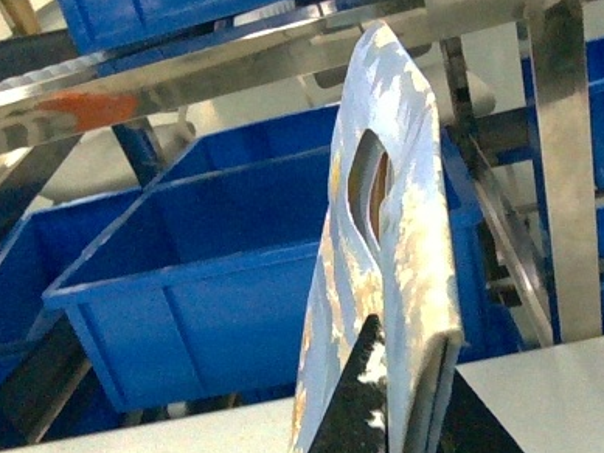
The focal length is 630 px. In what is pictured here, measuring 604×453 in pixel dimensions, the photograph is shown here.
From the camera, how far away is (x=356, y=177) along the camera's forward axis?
0.455ft

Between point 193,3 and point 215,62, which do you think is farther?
point 193,3

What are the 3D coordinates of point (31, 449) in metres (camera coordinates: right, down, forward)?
(-0.286, 0.236, 0.687)

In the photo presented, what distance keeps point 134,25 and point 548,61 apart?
0.481 m

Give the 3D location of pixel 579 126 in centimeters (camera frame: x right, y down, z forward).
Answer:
(20.7, -7.5, 45.4)

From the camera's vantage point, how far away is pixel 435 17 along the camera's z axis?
0.416 metres

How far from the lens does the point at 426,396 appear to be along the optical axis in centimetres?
6.8

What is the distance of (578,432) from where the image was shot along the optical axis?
20.07 inches

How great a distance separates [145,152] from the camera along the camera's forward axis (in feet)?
4.164

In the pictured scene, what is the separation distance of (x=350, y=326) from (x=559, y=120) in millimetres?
384

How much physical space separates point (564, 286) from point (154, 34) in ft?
1.685

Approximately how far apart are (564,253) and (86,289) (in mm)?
485

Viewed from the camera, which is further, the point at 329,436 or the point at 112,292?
the point at 112,292

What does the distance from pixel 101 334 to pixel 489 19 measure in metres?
0.521

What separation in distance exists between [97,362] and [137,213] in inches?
10.64

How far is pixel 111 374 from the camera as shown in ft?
2.374

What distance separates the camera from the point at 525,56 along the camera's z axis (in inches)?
17.45

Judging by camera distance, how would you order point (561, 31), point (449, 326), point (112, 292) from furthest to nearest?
point (112, 292)
point (561, 31)
point (449, 326)

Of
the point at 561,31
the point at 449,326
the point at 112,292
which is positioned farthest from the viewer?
the point at 112,292

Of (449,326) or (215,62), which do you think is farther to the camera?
(215,62)

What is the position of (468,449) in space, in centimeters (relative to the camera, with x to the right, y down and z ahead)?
(1.8, 2.4, 6.9)

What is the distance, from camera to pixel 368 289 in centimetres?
11.5

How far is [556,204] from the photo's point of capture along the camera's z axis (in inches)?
19.43
